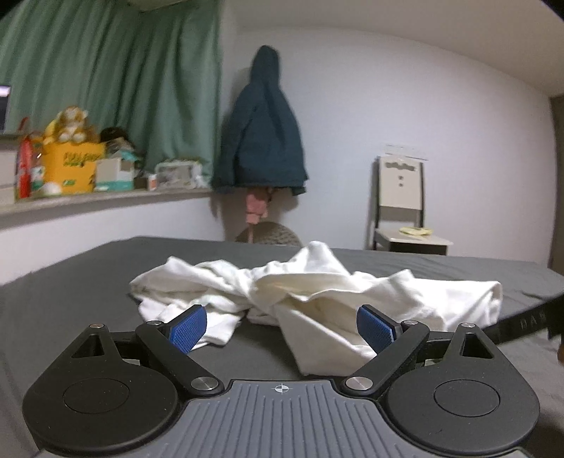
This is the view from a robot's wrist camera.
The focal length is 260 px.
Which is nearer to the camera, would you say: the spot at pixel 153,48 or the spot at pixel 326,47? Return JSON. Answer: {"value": "spot at pixel 153,48"}
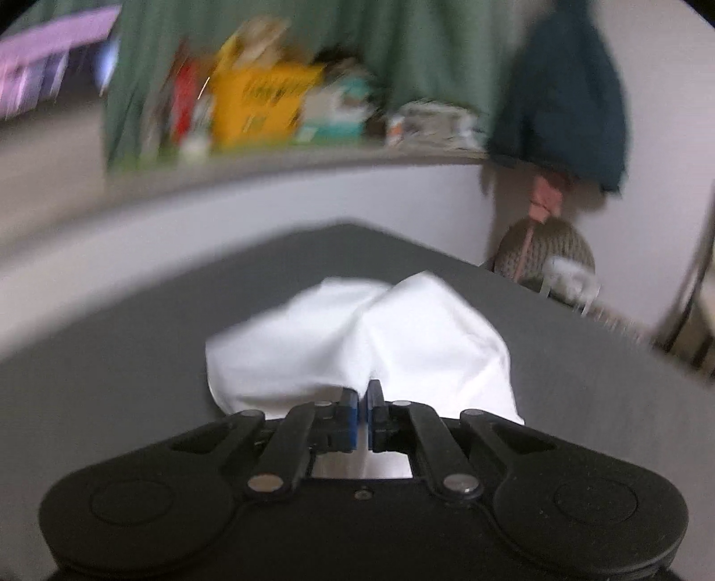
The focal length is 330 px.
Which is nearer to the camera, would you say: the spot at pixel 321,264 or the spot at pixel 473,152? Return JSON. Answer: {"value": "spot at pixel 321,264"}
